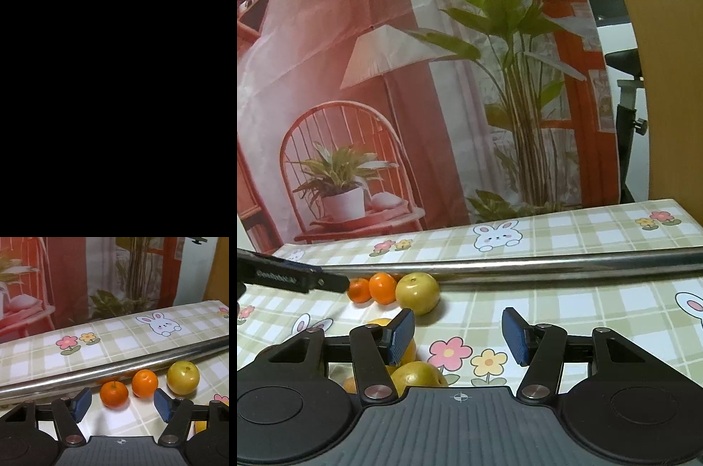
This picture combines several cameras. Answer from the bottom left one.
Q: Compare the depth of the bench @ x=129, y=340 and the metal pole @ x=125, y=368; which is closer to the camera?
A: metal pole
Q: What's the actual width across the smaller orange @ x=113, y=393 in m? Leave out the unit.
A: 0.034
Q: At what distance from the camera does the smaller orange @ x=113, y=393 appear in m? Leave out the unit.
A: 0.181
